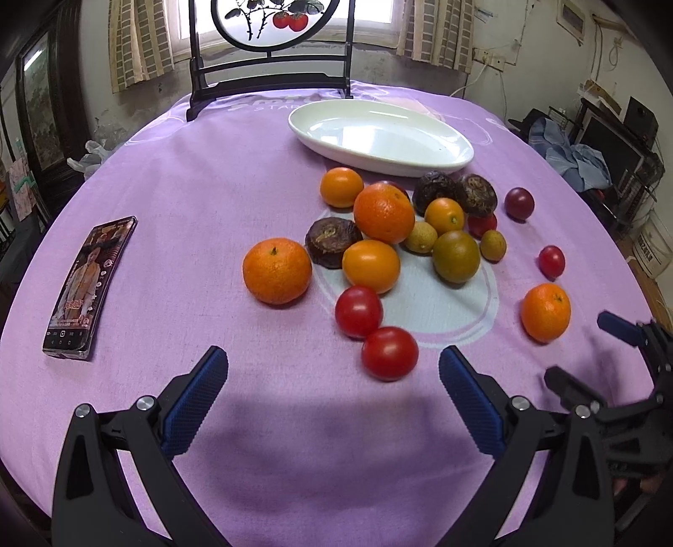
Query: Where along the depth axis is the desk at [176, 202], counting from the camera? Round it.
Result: 9 in
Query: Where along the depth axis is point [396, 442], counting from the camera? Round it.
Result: 5 in
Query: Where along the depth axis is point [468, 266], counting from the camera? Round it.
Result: 6 in
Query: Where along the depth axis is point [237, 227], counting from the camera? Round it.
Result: 8 in
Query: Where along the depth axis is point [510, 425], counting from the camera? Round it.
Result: 2 in
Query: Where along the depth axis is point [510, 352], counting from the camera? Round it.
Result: 6 in
